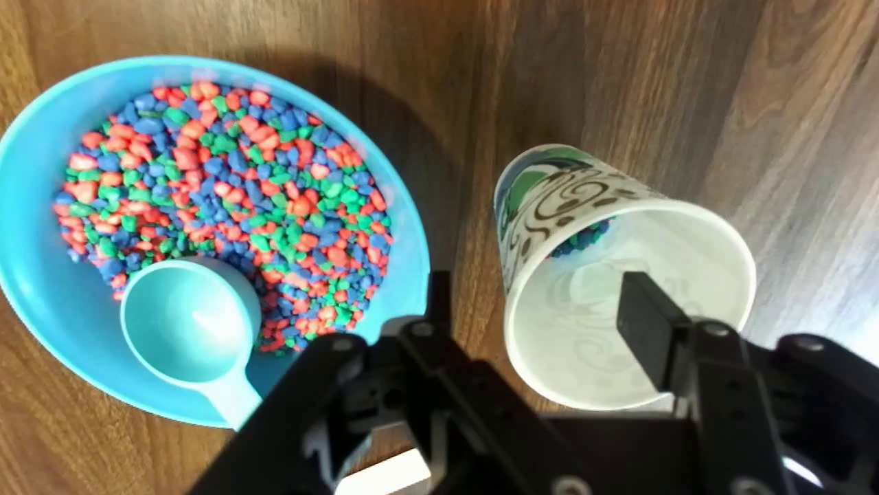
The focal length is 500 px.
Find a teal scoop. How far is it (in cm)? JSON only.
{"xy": [193, 323], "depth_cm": 24.9}
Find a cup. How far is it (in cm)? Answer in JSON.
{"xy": [549, 207], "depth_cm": 18.6}
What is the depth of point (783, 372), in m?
0.12
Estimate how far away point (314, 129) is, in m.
0.21
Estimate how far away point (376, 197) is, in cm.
23.0
